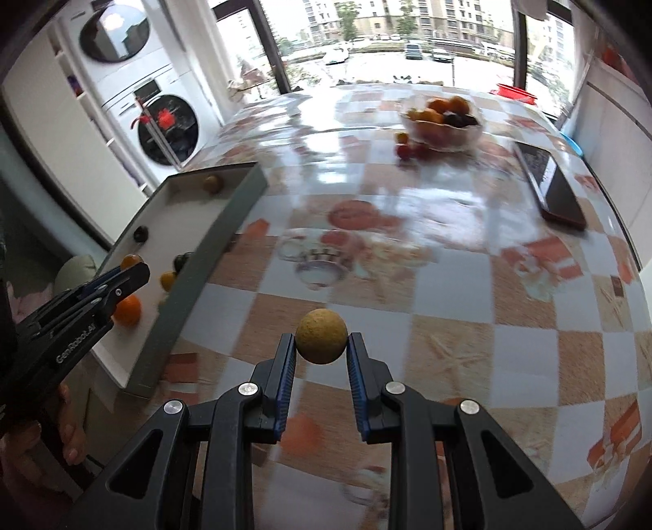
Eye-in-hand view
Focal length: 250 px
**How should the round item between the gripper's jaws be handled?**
Grip it gently so it isn't squashed

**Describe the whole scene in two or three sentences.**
A black gripper holds a small yellowish-brown round item above a table covered with a shiny checkered cloth. On the table are a clear bowl of fruit, a dark phone and a gray-rimmed tray with a few small round items in it. Two stacked front-loading machines stand at the left, and a window at the back looks out on parked cars and buildings.

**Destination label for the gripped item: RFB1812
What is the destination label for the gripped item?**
RFB1812

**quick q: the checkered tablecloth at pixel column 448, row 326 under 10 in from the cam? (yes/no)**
Yes

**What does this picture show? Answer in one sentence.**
It shows a gripper pinching a small round item over a patterned table that has a tray, a fruit bowl and a phone on it.

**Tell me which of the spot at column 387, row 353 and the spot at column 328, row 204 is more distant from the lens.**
It would be the spot at column 328, row 204.

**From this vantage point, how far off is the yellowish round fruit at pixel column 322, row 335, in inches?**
4.3 in or so.

